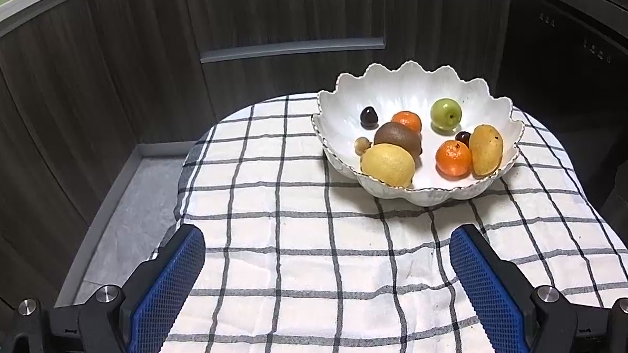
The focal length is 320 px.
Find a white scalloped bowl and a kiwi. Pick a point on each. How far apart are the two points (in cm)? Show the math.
White scalloped bowl: pixel (437, 91), depth ~ 51.3 cm
Kiwi: pixel (398, 138), depth ~ 39.3 cm
Gap across the image ~ 12.3 cm
Depth gap = 51.3 - 39.3 = 12.0 cm
Total distance = sqrt(gap across the image**2 + depth gap**2) = sqrt(12.3**2 + 12.0**2) = 17.2 cm
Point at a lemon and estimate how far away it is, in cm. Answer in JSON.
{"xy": [388, 165], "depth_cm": 35.0}
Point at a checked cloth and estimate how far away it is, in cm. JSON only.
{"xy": [331, 286], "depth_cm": 29.8}
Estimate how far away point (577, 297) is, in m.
0.237
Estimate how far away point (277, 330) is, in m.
0.258
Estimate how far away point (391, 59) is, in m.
0.991
